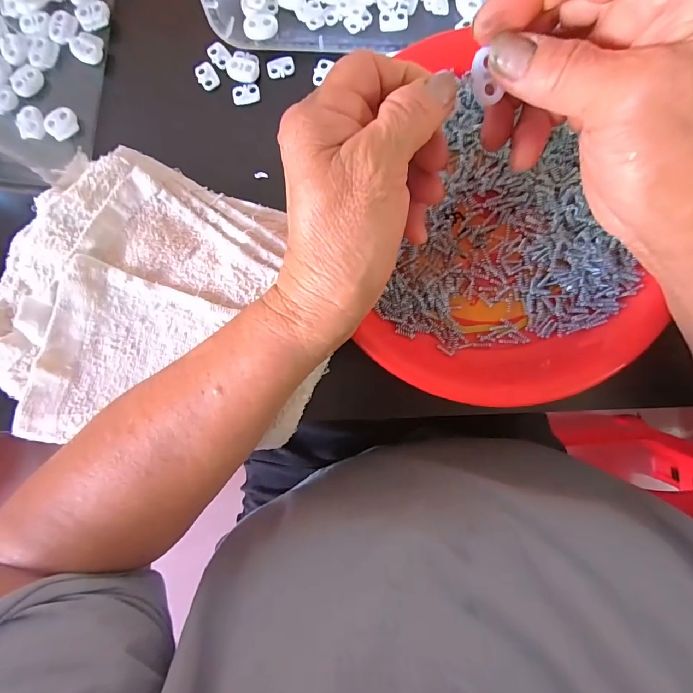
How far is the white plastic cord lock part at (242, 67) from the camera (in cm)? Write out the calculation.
Opposite edges: (225, 67), (259, 67)
Real span ≈ 2.3 cm
Span in the image = 259 - 225 = 34 px
Focal length ≈ 390 px
Distance = focal length * real span / span in the image = 390 * 2.3 / 34 = 26.4 cm
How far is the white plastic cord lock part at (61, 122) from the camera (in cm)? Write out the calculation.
Opposite edges: (46, 132), (76, 115)
Real span ≈ 2.4 cm
Span in the image = sqrt((76 - 46)^2 + (132 - 115)^2) = 34 px
Distance = focal length * real span / span in the image = 390 * 2.4 / 34 = 27.5 cm
